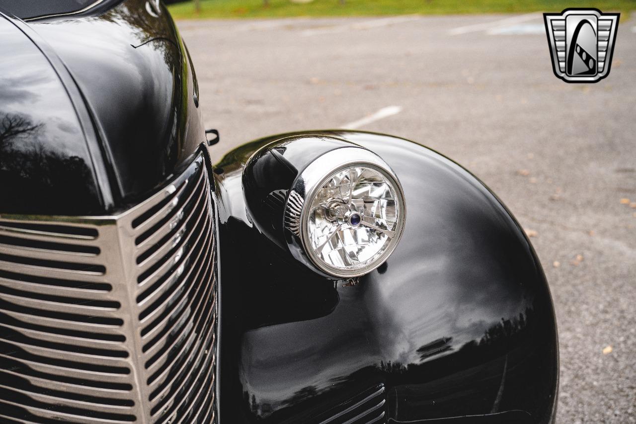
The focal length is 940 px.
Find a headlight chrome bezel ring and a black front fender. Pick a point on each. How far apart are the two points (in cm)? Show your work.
Headlight chrome bezel ring: pixel (309, 194), depth ≈ 147.1 cm
Black front fender: pixel (395, 311), depth ≈ 156.3 cm
Offset in the image plane ≈ 24.0 cm
Depth offset = 156.3 - 147.1 = 9.2 cm
Distance = √(offset in the image plane² + depth offset²) = √(24.0² + 9.2²) = 25.7 cm
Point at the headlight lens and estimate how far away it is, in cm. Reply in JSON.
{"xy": [347, 211], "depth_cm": 152.3}
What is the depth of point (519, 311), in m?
1.638
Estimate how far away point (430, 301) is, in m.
1.586
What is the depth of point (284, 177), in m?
1.536
